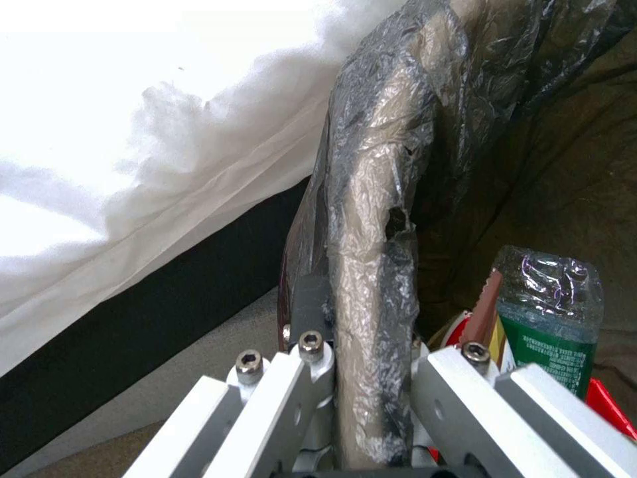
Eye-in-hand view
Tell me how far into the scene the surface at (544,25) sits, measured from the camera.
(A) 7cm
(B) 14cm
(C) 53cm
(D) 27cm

B

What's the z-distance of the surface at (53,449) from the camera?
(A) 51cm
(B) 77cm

A

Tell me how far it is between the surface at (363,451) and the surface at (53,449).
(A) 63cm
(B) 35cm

A

